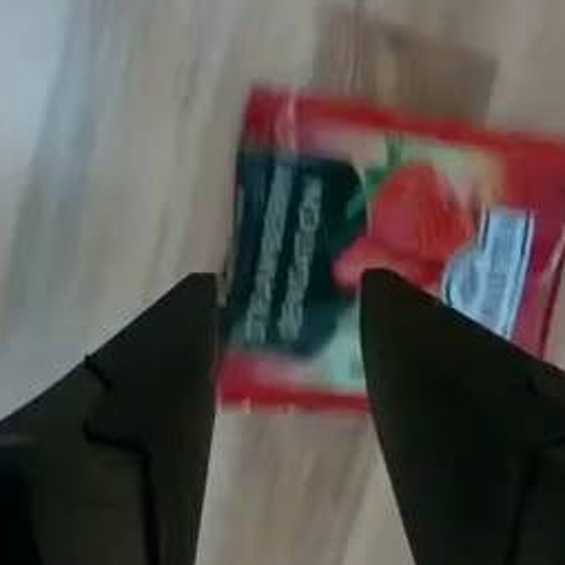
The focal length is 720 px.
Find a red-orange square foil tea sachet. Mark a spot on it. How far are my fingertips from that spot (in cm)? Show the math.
Where the fingertips would meet: at (294, 307), depth ~ 11.0 cm
Red-orange square foil tea sachet: at (428, 198), depth ~ 14.8 cm
Forward = object depth - fingertip depth = 14.8 - 11.0 = 3.8 cm
Right of the fingertips ~ 3.1 cm
Down from the fingertips ~ -1.6 cm
Straight-line distance = sqrt(forward**2 + right**2 + down**2) = sqrt(3.8**2 + 3.1**2 + (-1.6)**2) = 5.2 cm
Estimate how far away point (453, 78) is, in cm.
15.0
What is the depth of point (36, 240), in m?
0.146
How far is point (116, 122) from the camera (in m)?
0.145
